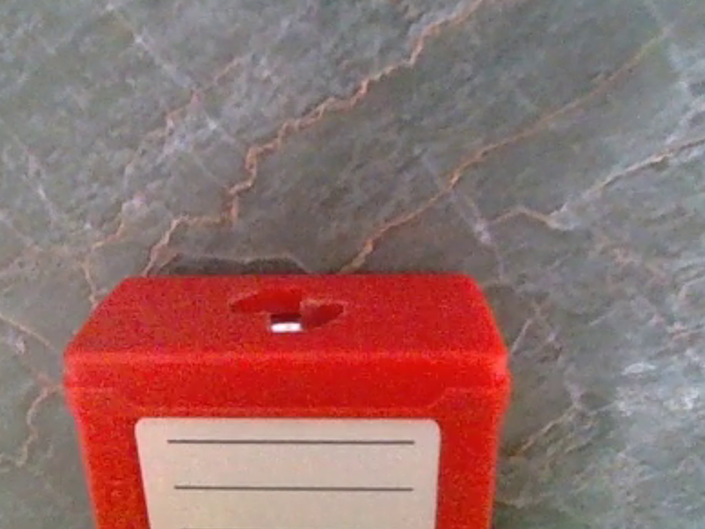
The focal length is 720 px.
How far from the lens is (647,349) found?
80mm

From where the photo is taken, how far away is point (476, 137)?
0.07m

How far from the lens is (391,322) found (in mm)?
65

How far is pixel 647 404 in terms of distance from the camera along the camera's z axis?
82mm

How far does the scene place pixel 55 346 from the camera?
84 millimetres

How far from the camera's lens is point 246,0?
0.07 meters

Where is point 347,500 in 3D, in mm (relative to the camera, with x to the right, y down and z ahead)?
(0, 22, 64)

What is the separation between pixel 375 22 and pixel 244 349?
0.03m

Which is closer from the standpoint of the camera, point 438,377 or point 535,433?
point 438,377

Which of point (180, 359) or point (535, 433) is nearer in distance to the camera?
point (180, 359)

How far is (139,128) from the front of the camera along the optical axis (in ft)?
0.25

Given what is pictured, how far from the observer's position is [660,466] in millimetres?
84

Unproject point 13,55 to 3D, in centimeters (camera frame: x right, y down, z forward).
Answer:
(-3.5, -2.2, 7.3)

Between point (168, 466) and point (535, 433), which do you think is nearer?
point (168, 466)

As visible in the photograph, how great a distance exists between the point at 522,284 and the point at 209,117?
3.7cm

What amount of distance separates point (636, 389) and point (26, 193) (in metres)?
0.07

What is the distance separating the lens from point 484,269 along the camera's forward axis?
78mm

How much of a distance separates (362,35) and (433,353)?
1.26 inches

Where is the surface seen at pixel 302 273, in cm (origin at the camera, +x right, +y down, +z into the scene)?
(-0.6, 0.1, 7.9)

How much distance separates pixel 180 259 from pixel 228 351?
2.2 cm
